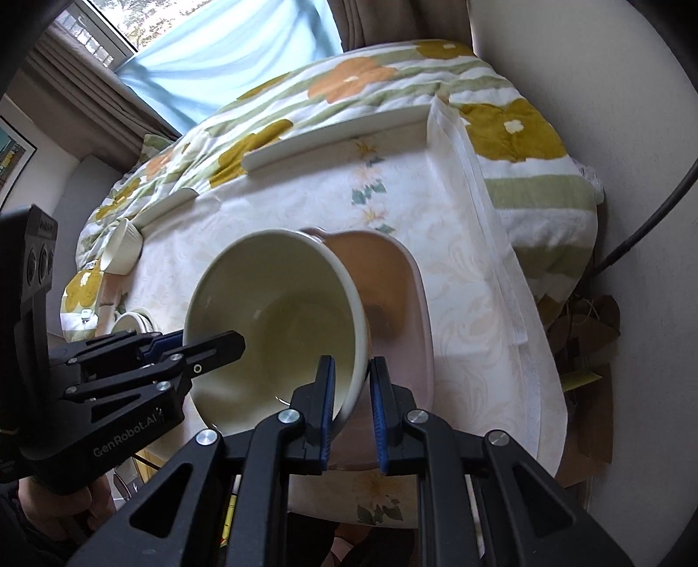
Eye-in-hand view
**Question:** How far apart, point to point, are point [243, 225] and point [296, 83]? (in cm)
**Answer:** 79.1 cm

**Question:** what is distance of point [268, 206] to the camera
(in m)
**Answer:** 0.292 m

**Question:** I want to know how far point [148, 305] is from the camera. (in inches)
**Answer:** 12.7 in

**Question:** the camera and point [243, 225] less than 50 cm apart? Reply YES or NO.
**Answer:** YES

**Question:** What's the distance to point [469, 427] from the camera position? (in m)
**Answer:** 0.159 m

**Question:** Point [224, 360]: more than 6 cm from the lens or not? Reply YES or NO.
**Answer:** YES

